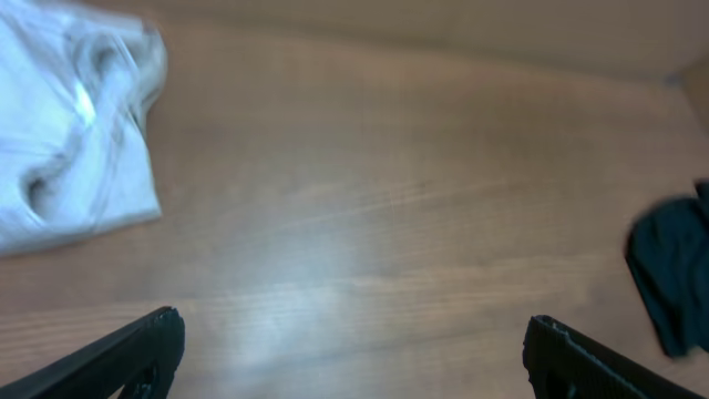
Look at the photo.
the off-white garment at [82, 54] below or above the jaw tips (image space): Above
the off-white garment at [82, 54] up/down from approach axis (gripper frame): Up 5 cm
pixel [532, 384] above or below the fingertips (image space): Below
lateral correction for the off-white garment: Left 27 cm
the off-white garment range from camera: 35 cm
